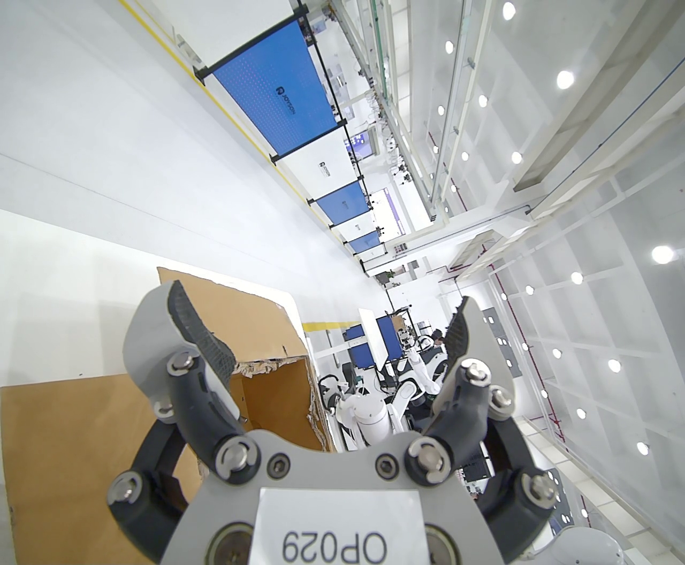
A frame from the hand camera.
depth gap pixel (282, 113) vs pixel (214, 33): 0.9 meters
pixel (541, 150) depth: 3.8 meters
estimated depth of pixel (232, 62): 2.3 meters
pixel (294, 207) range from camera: 3.8 meters
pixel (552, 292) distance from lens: 5.6 meters
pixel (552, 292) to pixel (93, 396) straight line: 7.5 meters
